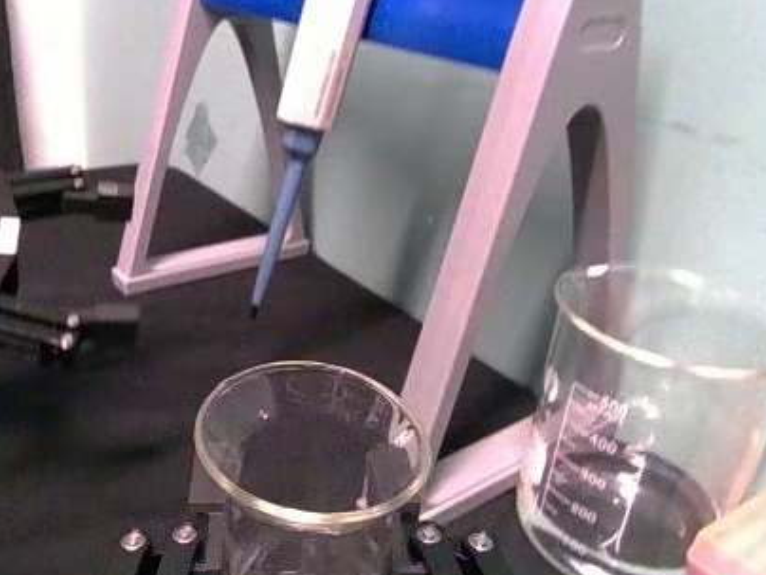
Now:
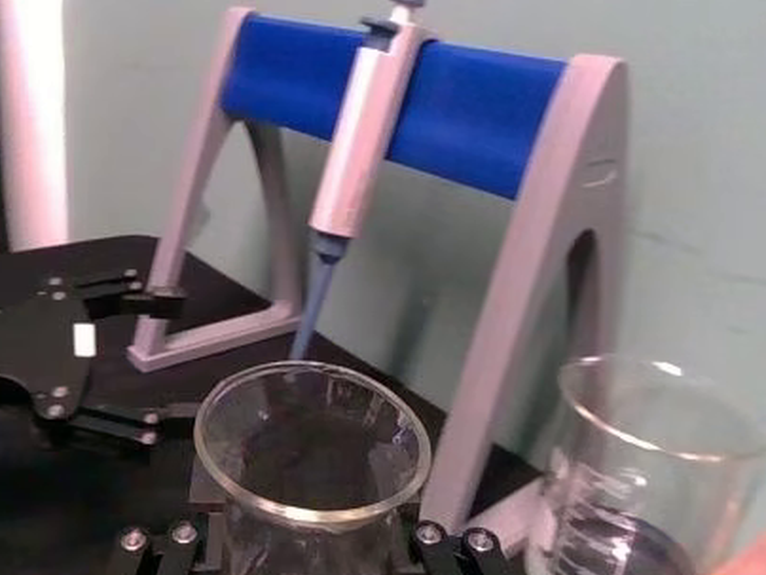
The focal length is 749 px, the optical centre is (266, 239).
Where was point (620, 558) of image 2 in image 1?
[627, 498]
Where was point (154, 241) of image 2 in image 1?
hidden
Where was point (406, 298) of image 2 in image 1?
[411, 217]
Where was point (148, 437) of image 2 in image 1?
[68, 340]
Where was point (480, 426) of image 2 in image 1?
[457, 337]
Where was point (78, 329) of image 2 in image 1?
[3, 224]
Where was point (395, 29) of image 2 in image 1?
out of view
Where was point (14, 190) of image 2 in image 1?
[29, 123]
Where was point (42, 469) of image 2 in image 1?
[0, 388]
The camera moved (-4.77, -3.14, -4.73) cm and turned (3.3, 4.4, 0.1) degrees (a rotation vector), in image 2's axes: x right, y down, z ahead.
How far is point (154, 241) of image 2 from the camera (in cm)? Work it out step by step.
In image 1: hidden, so can't triangulate
Estimated depth ≈ 82.5 cm
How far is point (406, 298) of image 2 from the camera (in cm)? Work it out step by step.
In image 1: (411, 217)
Lens distortion: small
Without the rotation = (411, 217) rotated by (-3.3, -4.4, -0.1) degrees = (352, 260)
Parallax in x = 352 − 406 = -54 px
Pixels from centre = 352 − 266 = 86 px
Depth = (focal length × move right − pixels from centre × move ahead) / parallax = (749 × (-4.77) − 86 × (-4.73)) / (-54) = (-3572.73 − (-406.78)) / (-54) = -3165.95 / (-54) = 58.6 cm
